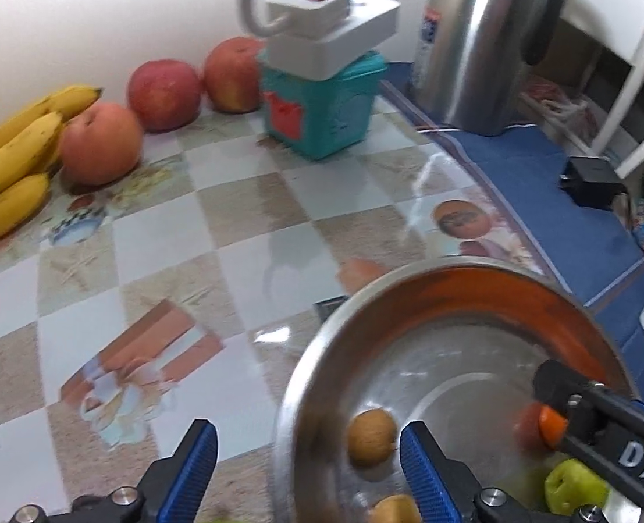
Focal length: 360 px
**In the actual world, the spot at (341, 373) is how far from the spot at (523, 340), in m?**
0.128 metres

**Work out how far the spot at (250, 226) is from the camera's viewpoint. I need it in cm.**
23.7 centimetres

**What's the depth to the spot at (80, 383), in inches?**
6.4 inches

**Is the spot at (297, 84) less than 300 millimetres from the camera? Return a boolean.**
true

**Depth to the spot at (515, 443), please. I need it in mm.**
166 millimetres

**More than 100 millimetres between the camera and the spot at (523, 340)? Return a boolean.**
true

